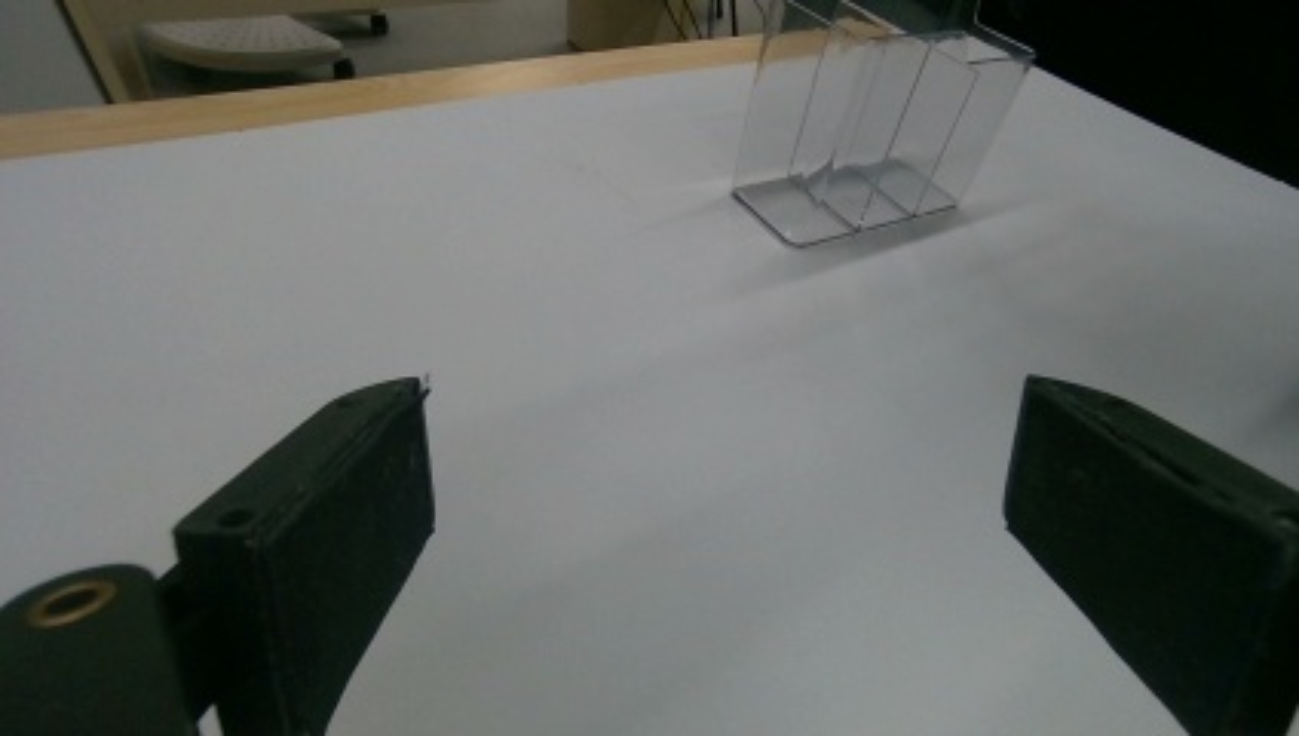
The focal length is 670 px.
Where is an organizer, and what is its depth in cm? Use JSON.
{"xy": [886, 84], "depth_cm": 27.8}
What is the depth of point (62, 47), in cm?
104.8
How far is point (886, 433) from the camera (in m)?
0.25
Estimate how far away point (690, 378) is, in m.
0.26
